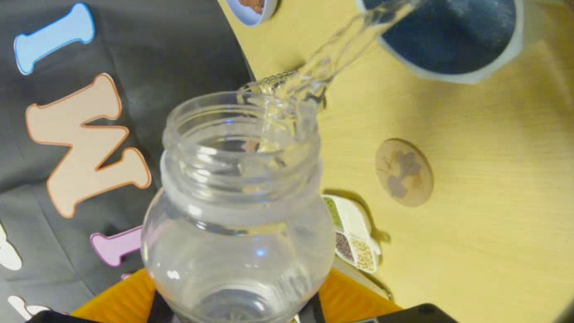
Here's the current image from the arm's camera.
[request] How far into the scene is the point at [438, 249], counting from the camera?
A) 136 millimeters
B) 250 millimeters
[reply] B
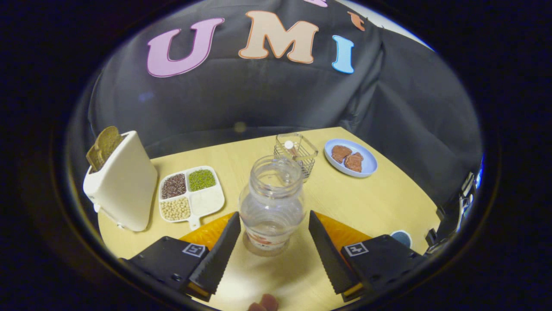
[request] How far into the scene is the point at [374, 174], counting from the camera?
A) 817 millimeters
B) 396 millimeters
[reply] B
